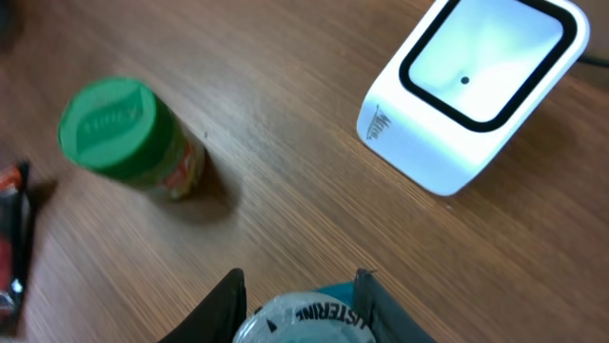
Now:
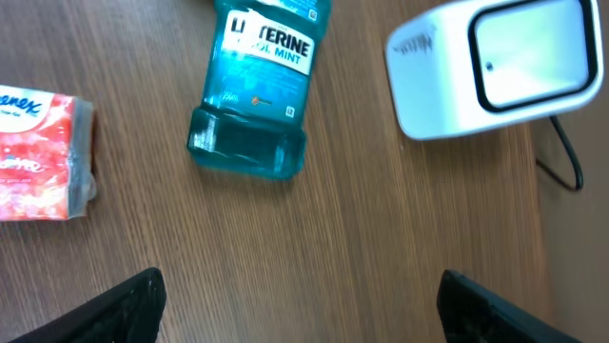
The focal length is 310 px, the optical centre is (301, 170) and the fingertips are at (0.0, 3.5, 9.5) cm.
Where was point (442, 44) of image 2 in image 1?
[393, 111]
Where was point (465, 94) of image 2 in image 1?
[452, 134]
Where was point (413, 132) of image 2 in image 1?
[445, 191]
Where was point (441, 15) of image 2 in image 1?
[373, 93]
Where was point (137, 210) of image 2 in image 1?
out of view
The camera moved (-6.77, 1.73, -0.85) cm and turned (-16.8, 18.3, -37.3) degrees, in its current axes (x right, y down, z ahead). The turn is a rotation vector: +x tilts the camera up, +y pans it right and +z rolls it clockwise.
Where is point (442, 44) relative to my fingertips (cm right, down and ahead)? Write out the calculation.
Same point in image 1: (393, 111)
Lens distortion: small
With the camera's turn undone = (393, 111) rotated by (16.8, -18.3, 37.3) degrees = (347, 62)
Parallax in x = 347 - 442 = -95 px
Pixels from centre = 347 - 301 = 46 px
Depth = (focal length × move right - pixels from centre × move ahead) / parallax = (310 × (-6.77) - 46 × (-0.85)) / (-95) = (-2098.7 - (-39.1)) / (-95) = -2059.6 / (-95) = 21.7 cm
Right of the camera = (x - centre x) × depth / focal length = (442 - 301) × 21.7 / 310 = 9.9 cm
Down from the camera = (y - centre y) × depth / focal length = (44 - 170) × 21.7 / 310 = -8.8 cm
Offset = (right, down, depth) - fingertips = (9.9, -8.8, 21.7) - (0.0, 3.5, 9.5) = (9.9, -12.3, 12.2) cm
Would closing now pinch that exact spot? no
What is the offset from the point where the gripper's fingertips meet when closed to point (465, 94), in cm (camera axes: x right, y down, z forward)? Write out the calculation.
Same point in image 1: (452, 134)
Lens distortion: small
With the camera's turn undone = (452, 134) rotated by (16.8, -18.3, 37.3) degrees = (371, 116)
Parallax in x = 371 - 465 = -94 px
Pixels from centre = 371 - 301 = 70 px
Depth = (focal length × move right - pixels from centre × move ahead) / parallax = (310 × (-6.77) - 70 × (-0.85)) / (-94) = (-2098.7 - (-59.5)) / (-94) = -2039.2 / (-94) = 21.7 cm
Right of the camera = (x - centre x) × depth / focal length = (465 - 301) × 21.7 / 310 = 11.5 cm
Down from the camera = (y - centre y) × depth / focal length = (94 - 170) × 21.7 / 310 = -5.3 cm
Offset = (right, down, depth) - fingertips = (11.5, -5.3, 21.7) - (0.0, 3.5, 9.5) = (11.5, -8.8, 12.2) cm
Would closing now pinch that exact spot? no
